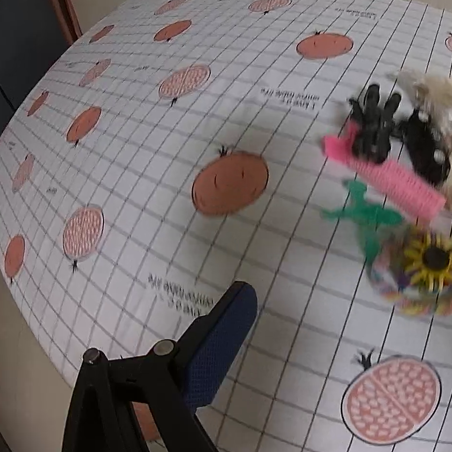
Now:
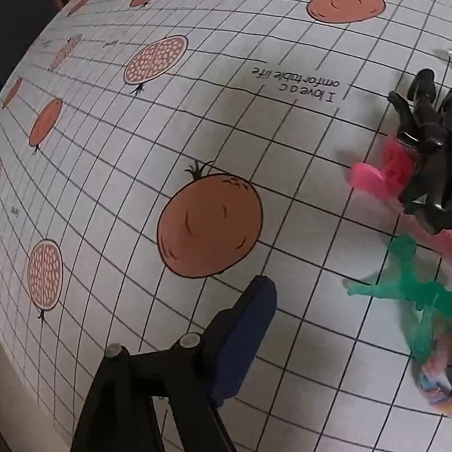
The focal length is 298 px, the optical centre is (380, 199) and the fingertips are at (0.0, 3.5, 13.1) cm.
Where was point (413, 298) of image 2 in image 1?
[365, 220]
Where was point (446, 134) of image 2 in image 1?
[381, 116]
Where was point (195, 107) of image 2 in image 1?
[220, 113]
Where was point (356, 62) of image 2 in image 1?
[330, 84]
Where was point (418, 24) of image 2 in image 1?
[376, 57]
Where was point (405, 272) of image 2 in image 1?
[359, 202]
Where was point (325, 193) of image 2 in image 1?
[309, 162]
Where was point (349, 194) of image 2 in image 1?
[324, 162]
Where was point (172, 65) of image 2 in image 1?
[199, 86]
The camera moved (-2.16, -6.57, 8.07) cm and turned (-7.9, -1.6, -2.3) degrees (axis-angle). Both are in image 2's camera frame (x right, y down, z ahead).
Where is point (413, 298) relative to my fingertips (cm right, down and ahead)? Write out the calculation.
Match in image 1: (365, 220)
Lens distortion: small
With the camera's turn undone = (365, 220) rotated by (7.9, 1.6, 2.3) degrees = (373, 178)
Disparity in y = 178 - 298 = -120 px
Pixels from centre = 178 - 199 = -21 px
Depth = (focal length × move down - pixels from centre × move ahead) / disparity = (298 × (-6.57) - (-21) × 8.07) / (-120) = (-1957.86 - (-169.47)) / (-120) = -1788.39 / (-120) = 14.9 cm
Right of the camera ≈ 1.7 cm
Down from the camera ≈ 5.2 cm
Offset = (right, down, depth) - fingertips = (1.7, 5.2, 14.9) - (0.0, 3.5, 13.1) = (1.7, 1.7, 1.8) cm
Between the fingers? no
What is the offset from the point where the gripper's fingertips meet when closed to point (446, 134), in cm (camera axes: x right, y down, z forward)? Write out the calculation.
Match in image 1: (381, 116)
Lens distortion: small
With the camera's turn undone = (381, 116) rotated by (7.9, 1.6, 2.3) degrees = (394, 70)
Disparity in y = 70 - 134 = -64 px
Pixels from centre = 70 - 199 = -129 px
Depth = (focal length × move down - pixels from centre × move ahead) / disparity = (298 × (-6.57) - (-129) × 8.07) / (-64) = (-1957.86 - (-1041.03)) / (-64) = -916.83 / (-64) = 14.3 cm
Right of the camera ≈ 3.3 cm
Down from the camera ≈ -3.3 cm
Offset = (right, down, depth) - fingertips = (3.3, -3.3, 14.3) - (0.0, 3.5, 13.1) = (3.3, -6.8, 1.2) cm
Between the fingers? no
